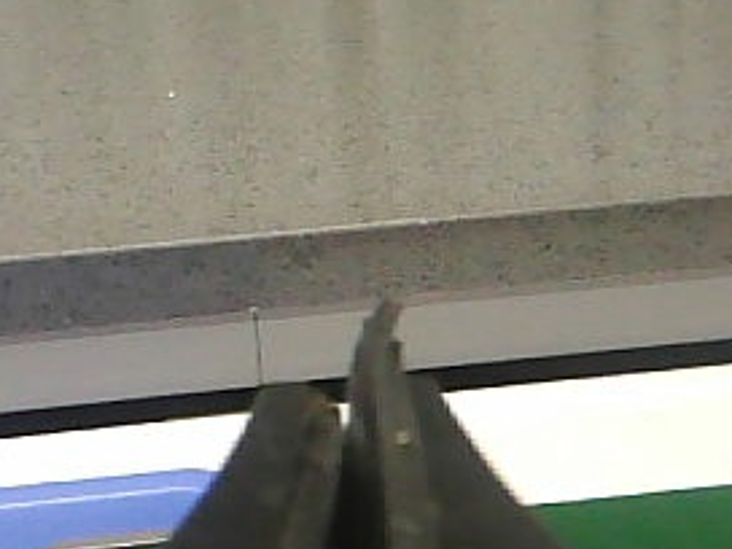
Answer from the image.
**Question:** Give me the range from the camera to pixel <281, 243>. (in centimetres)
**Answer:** roughly 60.4 cm

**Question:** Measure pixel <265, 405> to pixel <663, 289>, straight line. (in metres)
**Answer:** roughly 0.546 m

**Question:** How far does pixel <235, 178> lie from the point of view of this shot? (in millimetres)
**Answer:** roughly 657 mm

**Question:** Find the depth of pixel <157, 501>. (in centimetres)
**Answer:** roughly 54.4 cm

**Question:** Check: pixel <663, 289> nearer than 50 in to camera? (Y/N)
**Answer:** Y

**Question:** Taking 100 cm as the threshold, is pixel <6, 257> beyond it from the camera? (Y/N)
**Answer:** N

